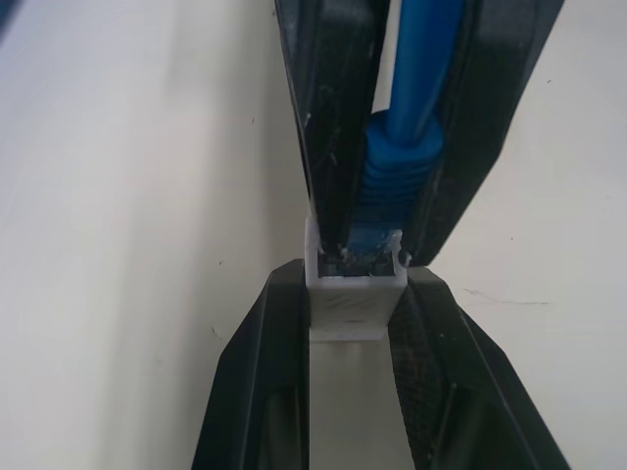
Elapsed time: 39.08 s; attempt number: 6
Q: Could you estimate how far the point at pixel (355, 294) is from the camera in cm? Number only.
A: 7.8
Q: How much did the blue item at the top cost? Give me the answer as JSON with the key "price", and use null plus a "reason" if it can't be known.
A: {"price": null, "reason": "The photo can't show what it cost."}
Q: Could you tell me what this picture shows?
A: Dark gripper jaws at the bottom hold a small whitish block-like piece, while a blue cable-like item between two black fingers meets it from above, all over a pale surface with a few dark marks.
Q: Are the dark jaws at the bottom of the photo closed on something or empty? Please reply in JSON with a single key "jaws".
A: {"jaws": "closed on something"}
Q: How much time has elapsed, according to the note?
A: 39.08 s
